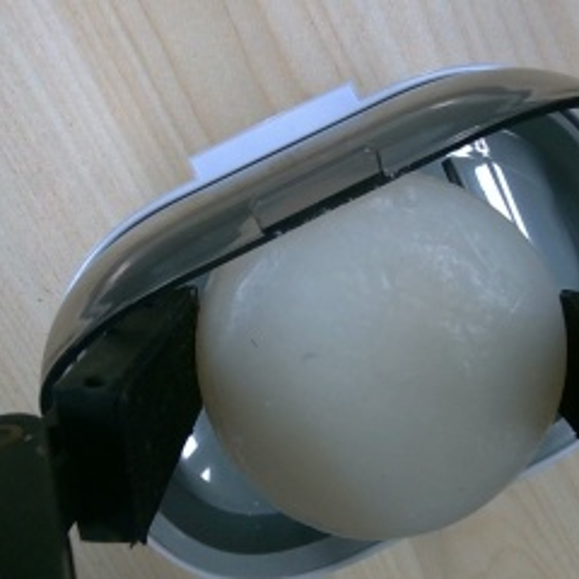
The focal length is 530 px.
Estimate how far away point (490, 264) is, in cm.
7.8
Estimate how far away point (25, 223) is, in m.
0.142
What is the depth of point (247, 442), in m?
0.080
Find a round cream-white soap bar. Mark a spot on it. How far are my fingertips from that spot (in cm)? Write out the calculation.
Where the fingertips would meet: at (373, 319), depth ≈ 11.2 cm
Round cream-white soap bar: at (384, 353), depth ≈ 7.6 cm
Forward = object depth - fingertip depth = 7.6 - 11.2 = -3.6 cm
Right of the fingertips ≈ -0.1 cm
Down from the fingertips ≈ 0.3 cm
Straight-line distance = √(forward² + right² + down²) = √((-3.6)² + (-0.1)² + 0.3²) = 3.6 cm
